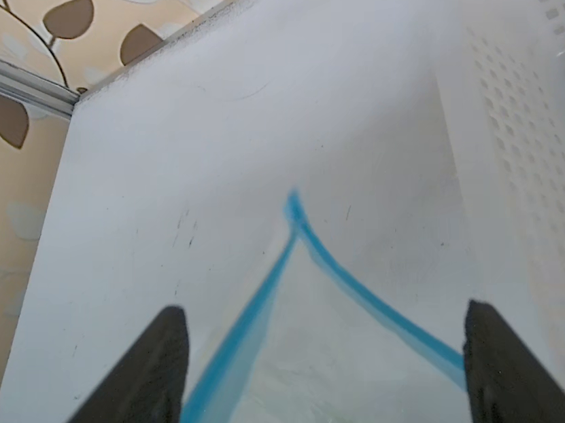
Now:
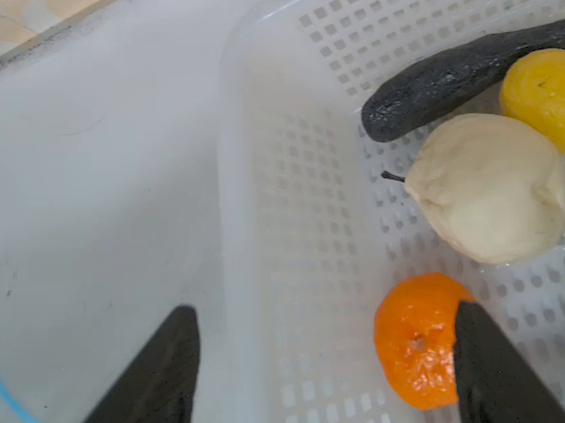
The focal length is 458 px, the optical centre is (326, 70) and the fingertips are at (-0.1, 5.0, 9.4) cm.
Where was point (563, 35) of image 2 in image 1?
out of view
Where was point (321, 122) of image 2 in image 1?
[527, 62]
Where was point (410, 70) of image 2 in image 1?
out of view
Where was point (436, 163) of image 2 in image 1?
out of view
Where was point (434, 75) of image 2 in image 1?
out of view
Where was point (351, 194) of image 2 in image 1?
out of view
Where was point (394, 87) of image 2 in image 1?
out of view
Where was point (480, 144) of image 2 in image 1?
out of view
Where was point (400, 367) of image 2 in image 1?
out of view
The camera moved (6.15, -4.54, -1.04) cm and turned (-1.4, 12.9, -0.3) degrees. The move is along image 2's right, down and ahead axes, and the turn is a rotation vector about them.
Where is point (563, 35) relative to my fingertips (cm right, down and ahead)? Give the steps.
Match in image 1: out of view, so can't triangulate
Depth by eye ≈ 27.0 cm
Right of the camera ≈ 14.0 cm
Down from the camera ≈ -1.9 cm
Offset = (right, down, depth) - fingertips = (14.0, -1.9, 27.0) - (-0.1, 5.0, 9.4) = (14.1, -6.9, 17.6) cm
Between the fingers? no
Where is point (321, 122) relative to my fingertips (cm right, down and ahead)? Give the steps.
Match in image 1: (527, 62)
Lens distortion: small
With the camera's turn undone = (527, 62) rotated by (1.4, -12.9, 0.3) degrees = (413, 52)
Parallax in x = 413 - 321 = 92 px
Pixels from centre = 413 - 326 = 87 px
Depth = (focal length · move right - pixels from centre · move ahead) / parallax = (458 · 6.15 - 87 · (-1.04)) / 92 = (2816.7 - (-90.48)) / 92 = 2907.18 / 92 = 31.6 cm
Right of the camera ≈ -0.3 cm
Down from the camera ≈ 3.4 cm
Offset = (right, down, depth) - fingertips = (-0.3, 3.4, 31.6) - (-0.1, 5.0, 9.4) = (-0.2, -1.6, 22.2) cm
Between the fingers? no
